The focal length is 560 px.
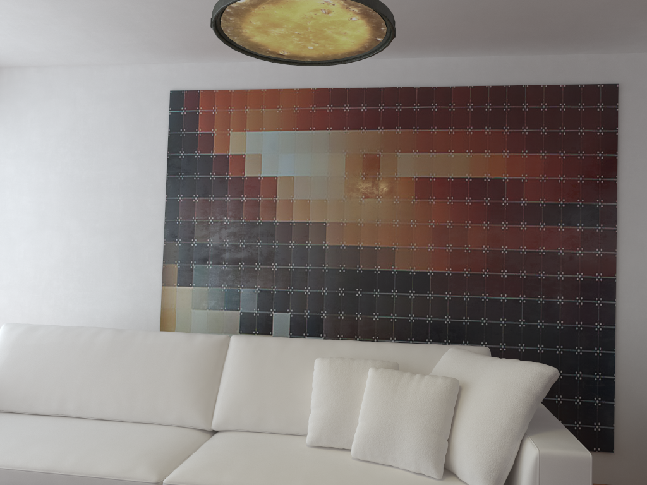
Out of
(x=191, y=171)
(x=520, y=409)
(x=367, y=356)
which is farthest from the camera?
(x=191, y=171)

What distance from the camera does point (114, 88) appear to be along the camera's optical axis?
3763 mm

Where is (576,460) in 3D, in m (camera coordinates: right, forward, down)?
(0.86, 1.90, 0.74)

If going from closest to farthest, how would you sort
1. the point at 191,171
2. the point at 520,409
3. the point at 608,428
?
the point at 520,409 < the point at 608,428 < the point at 191,171

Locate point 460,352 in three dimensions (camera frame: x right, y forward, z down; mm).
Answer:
(627, 2566, 502)

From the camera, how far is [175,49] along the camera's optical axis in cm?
346

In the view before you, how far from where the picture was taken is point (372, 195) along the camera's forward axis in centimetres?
347

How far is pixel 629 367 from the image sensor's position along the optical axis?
3219mm

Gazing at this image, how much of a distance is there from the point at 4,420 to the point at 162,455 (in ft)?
3.08

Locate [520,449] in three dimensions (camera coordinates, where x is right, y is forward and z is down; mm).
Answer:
(729, 2075, 769)

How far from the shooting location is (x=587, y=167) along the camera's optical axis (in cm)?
329

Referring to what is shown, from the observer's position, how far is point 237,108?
3.62 m

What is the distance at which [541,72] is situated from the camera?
3.36m

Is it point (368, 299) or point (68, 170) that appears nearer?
point (368, 299)

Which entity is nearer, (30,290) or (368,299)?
(368,299)

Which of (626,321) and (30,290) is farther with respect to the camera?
(30,290)

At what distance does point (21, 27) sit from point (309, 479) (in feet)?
9.55

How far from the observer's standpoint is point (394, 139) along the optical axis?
136 inches

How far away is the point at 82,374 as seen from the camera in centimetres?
280

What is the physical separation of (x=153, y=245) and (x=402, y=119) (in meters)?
1.79

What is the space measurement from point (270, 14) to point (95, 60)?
2502 millimetres

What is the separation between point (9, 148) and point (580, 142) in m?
3.72

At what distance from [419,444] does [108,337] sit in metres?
1.71
